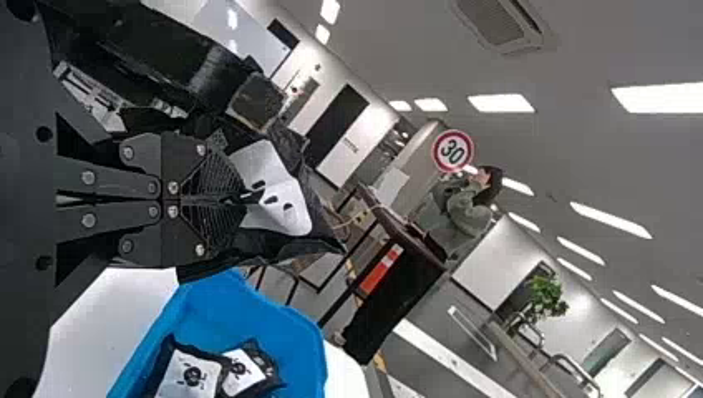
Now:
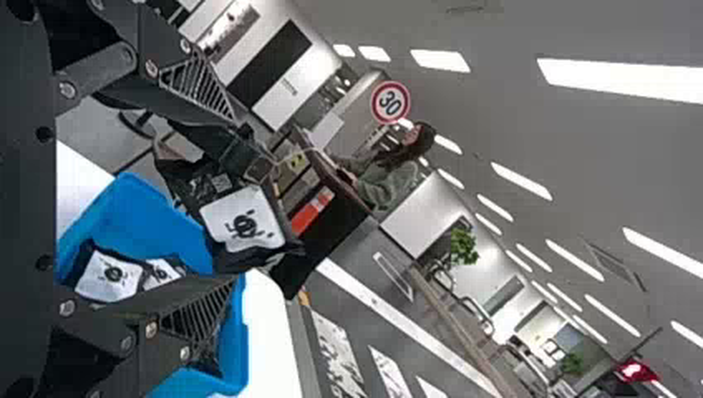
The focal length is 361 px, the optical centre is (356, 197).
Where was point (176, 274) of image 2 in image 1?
[254, 366]
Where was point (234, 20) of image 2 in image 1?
[297, 91]
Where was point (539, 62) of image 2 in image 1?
[614, 91]
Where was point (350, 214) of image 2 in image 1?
[421, 270]
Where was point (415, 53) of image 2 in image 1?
[473, 100]
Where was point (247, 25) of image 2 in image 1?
[309, 94]
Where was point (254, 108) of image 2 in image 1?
[318, 168]
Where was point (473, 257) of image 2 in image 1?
[561, 308]
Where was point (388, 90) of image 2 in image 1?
[449, 139]
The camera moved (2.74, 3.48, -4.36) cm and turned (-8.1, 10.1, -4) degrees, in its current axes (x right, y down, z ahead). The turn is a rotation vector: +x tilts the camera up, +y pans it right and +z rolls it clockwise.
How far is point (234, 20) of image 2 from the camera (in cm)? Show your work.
In image 1: (297, 91)
Lens distortion: small
With the camera's turn undone = (297, 91) rotated by (8.1, -10.1, 4) degrees = (234, 19)
Disparity in y = 19 - 20 = -1 px, too small to triangulate
Depth by eye ≈ 681.4 cm
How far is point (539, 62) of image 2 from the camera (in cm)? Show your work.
In image 1: (614, 91)
Lens distortion: small
With the camera's turn undone = (614, 91) rotated by (8.1, -10.1, 4) degrees = (545, 63)
Disparity in x = 545 - 539 = 6 px, too small to triangulate
Depth by eye ≈ 286.9 cm
